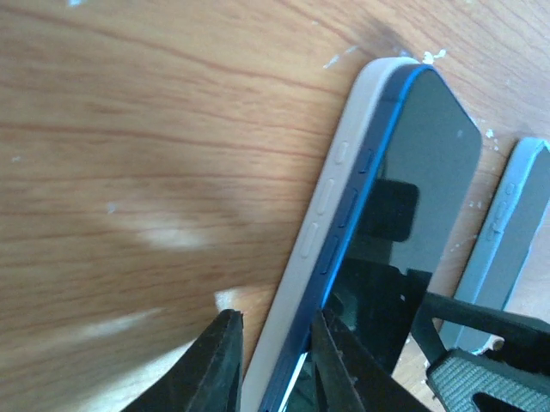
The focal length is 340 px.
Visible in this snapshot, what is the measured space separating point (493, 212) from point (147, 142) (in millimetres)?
212

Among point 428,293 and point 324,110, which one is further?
point 428,293

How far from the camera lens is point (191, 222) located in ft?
0.276

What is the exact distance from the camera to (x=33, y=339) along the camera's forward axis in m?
0.069

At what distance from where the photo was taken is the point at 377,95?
0.095 m

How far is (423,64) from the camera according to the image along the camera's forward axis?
9.5cm

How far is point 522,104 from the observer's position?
0.198 m

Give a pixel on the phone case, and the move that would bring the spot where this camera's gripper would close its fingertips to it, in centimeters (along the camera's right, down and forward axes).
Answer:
[320, 202], offset (1.3, -3.6, 0.7)

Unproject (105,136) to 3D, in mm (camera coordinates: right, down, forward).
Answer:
(-33, -14, 67)

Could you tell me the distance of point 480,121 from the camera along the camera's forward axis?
17.0cm

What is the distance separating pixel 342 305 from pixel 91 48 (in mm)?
91

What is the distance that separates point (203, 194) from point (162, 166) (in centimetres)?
1.3

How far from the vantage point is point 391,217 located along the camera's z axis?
4.18 inches

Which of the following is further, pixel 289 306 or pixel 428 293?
pixel 428 293

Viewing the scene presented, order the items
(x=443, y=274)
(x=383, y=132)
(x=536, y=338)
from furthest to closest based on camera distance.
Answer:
(x=443, y=274) > (x=536, y=338) > (x=383, y=132)

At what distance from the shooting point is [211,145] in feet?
0.268

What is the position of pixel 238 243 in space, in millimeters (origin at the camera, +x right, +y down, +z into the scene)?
(-10, 10, 95)

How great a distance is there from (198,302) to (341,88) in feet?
0.249
